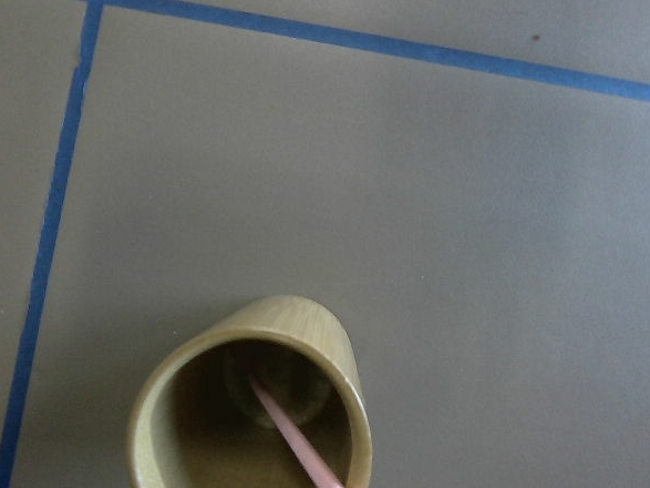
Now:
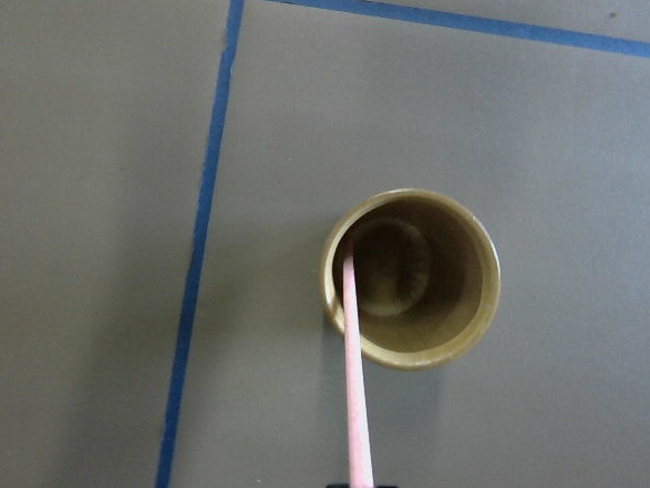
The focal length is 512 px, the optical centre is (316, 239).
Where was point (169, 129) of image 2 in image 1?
[6, 158]
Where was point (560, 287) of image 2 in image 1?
[473, 364]
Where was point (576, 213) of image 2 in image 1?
[493, 275]
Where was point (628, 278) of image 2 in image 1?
[555, 356]
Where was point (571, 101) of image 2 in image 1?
[490, 140]
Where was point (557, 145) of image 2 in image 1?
[472, 193]
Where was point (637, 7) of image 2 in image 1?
[569, 31]
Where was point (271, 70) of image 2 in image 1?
[132, 91]
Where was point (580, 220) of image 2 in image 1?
[498, 283]
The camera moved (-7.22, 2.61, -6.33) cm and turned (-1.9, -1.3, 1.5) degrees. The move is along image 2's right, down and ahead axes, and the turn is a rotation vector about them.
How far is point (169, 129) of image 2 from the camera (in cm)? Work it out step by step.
Match in image 1: (6, 158)
Lens distortion: small
Corrected for the turn = (6, 158) rotated by (1.9, 1.3, -1.5) degrees = (18, 150)
Disparity in x = 18 - 169 = -151 px
Pixels from centre = 18 - 316 = -298 px
Depth = (focal length * move right - pixels from centre * move ahead) / disparity = (512 * (-7.22) - (-298) * (-6.33)) / (-151) = (-3696.64 - 1886.34) / (-151) = -5582.98 / (-151) = 37.0 cm
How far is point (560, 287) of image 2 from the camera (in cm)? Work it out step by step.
Match in image 1: (473, 364)
Lens distortion: small
Corrected for the turn = (473, 364) rotated by (1.9, 1.3, -1.5) degrees = (488, 343)
Disparity in x = 488 - 560 = -72 px
Pixels from centre = 488 - 316 = 172 px
Depth = (focal length * move right - pixels from centre * move ahead) / disparity = (512 * (-7.22) - 172 * (-6.33)) / (-72) = (-3696.64 - (-1088.76)) / (-72) = -2607.88 / (-72) = 36.2 cm
